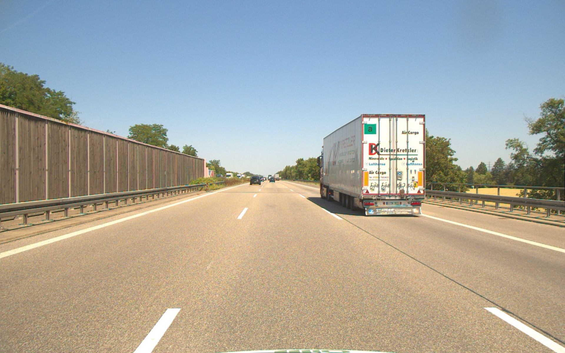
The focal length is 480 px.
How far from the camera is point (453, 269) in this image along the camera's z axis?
26.5 ft

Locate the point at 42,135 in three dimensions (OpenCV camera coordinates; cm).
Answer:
(-859, -128, 1670)

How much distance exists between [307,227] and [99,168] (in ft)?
40.5

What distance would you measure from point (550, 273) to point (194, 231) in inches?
352

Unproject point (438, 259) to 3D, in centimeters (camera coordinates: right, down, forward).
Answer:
(287, 156, 901)

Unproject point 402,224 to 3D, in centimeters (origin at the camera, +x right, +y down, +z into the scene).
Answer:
(378, 160, 1557)

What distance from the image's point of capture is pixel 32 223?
14.0 metres

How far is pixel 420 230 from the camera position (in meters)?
13.9

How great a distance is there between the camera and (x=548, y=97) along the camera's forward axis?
56747mm

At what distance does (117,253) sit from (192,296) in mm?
3880

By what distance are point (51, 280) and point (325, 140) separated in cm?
2531

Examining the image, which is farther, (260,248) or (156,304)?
(260,248)

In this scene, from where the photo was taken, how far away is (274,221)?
16.6 m

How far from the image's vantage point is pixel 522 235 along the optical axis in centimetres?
1282

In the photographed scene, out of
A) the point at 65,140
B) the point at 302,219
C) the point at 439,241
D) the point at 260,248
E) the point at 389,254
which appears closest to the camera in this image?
the point at 389,254

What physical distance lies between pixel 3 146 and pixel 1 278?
28.1 ft

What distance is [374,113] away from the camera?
713 inches

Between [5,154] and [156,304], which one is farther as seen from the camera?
[5,154]

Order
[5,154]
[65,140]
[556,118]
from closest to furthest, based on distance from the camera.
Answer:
[5,154]
[65,140]
[556,118]

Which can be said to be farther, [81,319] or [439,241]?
[439,241]

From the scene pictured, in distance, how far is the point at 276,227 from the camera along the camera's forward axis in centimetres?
1445

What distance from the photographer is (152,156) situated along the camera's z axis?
106 feet

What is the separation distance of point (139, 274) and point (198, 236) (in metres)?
4.66
